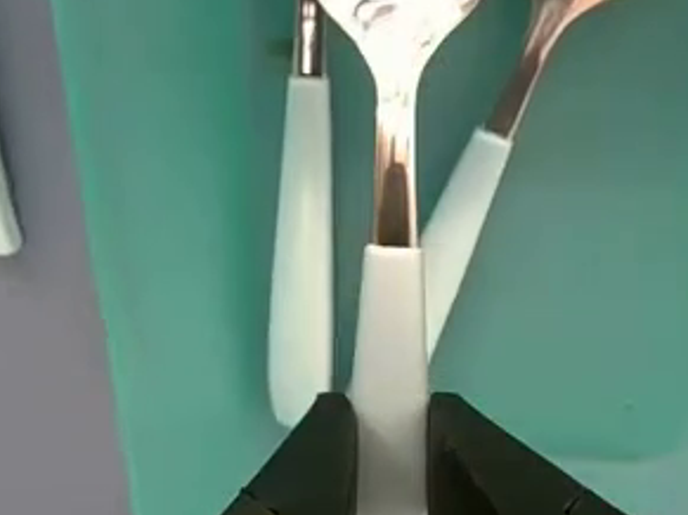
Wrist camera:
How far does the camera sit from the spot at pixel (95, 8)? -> 6.5 inches.
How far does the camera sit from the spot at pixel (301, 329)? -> 6.7 inches.
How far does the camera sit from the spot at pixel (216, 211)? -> 7.2 inches.
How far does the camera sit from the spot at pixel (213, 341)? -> 7.8 inches.
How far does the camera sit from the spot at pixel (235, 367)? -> 7.9 inches.
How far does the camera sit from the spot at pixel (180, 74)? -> 6.7 inches.
